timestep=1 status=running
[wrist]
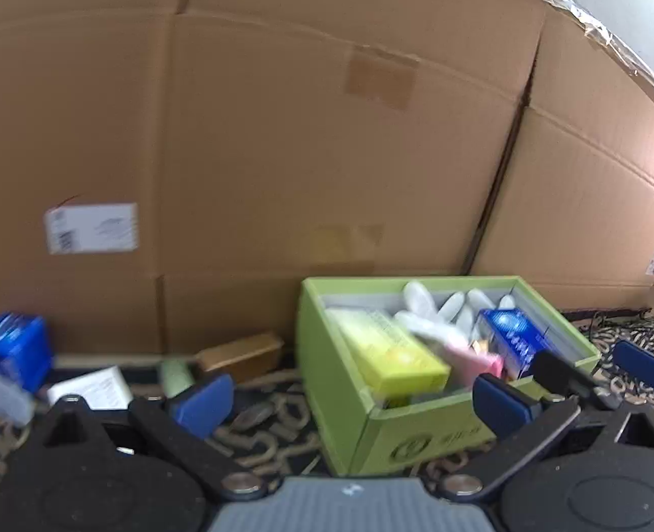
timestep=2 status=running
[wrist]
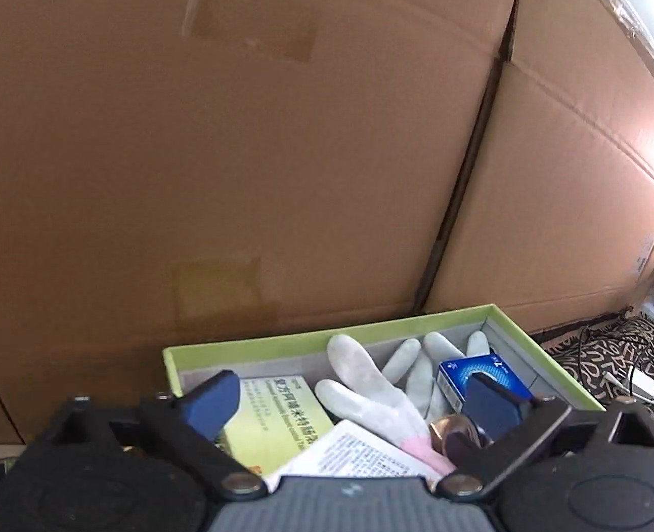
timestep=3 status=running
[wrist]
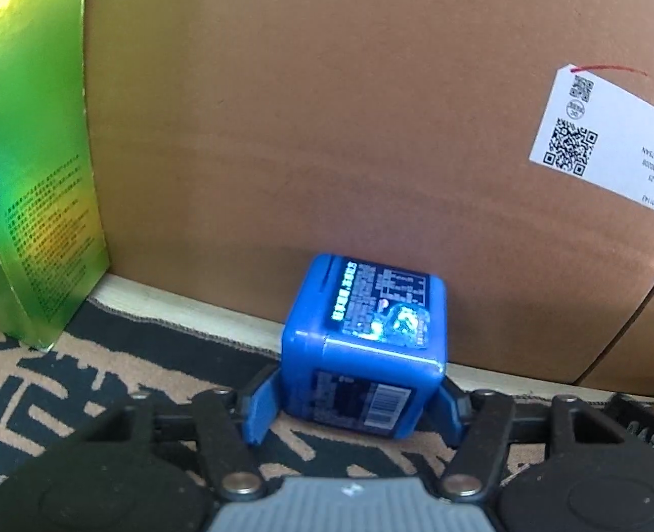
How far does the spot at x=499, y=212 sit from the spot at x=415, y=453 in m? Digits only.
0.103
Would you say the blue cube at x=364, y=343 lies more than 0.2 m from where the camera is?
No
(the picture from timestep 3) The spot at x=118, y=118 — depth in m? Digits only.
0.137
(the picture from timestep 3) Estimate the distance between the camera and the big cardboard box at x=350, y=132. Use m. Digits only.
0.127
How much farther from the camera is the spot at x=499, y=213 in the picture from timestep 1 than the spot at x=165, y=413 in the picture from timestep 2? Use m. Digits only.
0.306
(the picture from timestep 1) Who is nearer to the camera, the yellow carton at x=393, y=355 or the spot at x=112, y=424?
spot at x=112, y=424
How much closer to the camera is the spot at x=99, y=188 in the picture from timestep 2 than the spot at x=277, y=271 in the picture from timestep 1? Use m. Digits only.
0.189
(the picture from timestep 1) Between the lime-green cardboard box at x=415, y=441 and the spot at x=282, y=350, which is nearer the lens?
lime-green cardboard box at x=415, y=441
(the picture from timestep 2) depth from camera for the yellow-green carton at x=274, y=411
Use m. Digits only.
0.209
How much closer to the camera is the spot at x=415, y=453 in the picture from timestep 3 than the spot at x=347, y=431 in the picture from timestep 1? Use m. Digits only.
0.111
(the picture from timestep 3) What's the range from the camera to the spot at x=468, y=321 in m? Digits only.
0.168
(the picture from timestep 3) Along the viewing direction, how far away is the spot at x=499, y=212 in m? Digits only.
0.133
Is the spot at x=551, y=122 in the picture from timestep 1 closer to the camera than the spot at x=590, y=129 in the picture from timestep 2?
No
